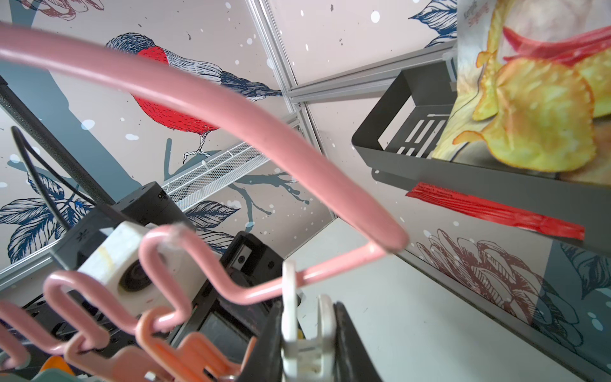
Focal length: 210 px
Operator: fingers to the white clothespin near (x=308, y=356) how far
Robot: About 21 mm.
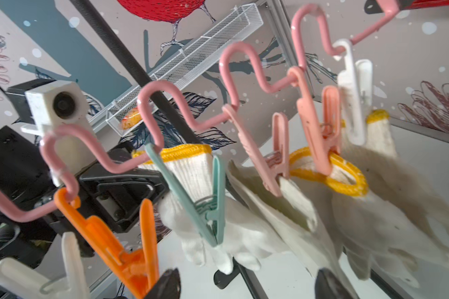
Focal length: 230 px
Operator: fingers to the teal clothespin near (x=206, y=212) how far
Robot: About 92 mm.
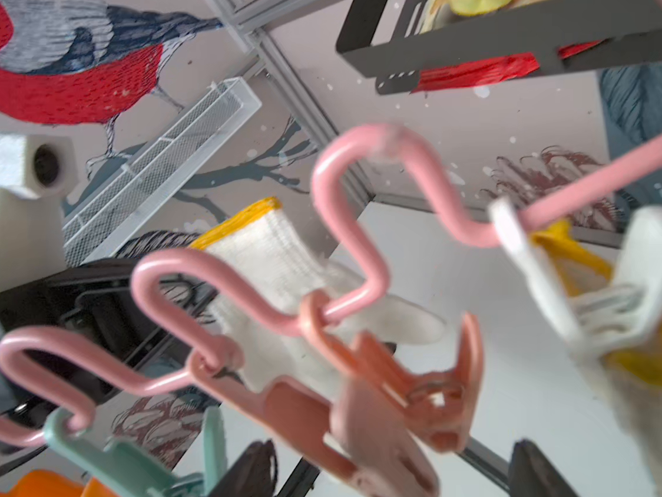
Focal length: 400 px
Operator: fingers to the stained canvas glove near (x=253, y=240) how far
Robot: About 135 mm.
